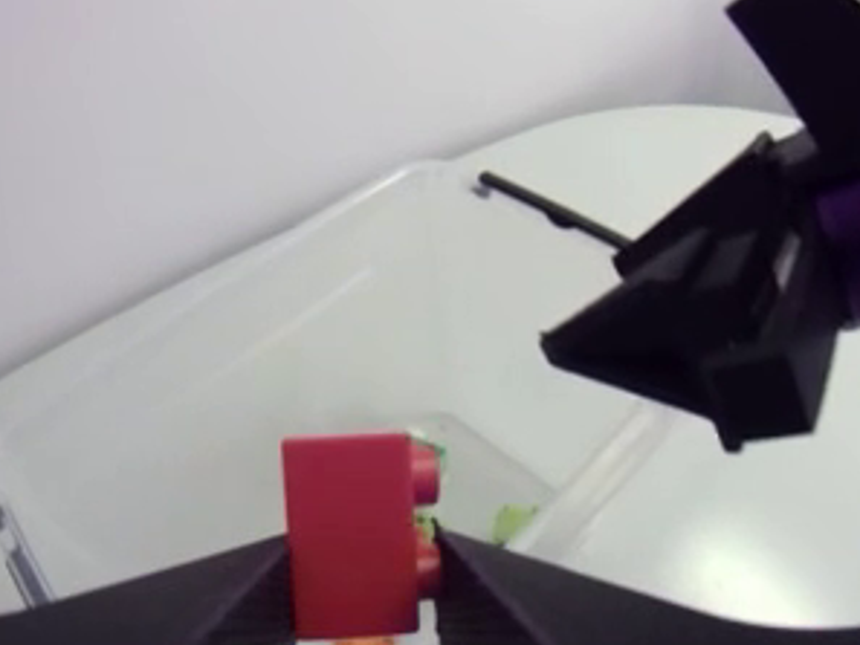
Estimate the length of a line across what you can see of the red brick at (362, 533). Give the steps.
Physical size ≈ 3.3 cm
Opposite edges: (359, 436), (367, 641)
Size in the image = √((367 − 359)² + (641 − 436)²) = 205 px
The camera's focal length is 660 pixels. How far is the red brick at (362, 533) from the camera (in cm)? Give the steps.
Distance = focal length × physical size / size in the image = 660 × 3.3 / 205 = 10.6 cm
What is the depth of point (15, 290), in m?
0.497
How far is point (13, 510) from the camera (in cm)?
23.3
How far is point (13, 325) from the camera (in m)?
0.514
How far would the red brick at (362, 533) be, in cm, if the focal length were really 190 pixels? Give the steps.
Distance = focal length × physical size / size in the image = 190 × 3.3 / 205 = 3.1 cm
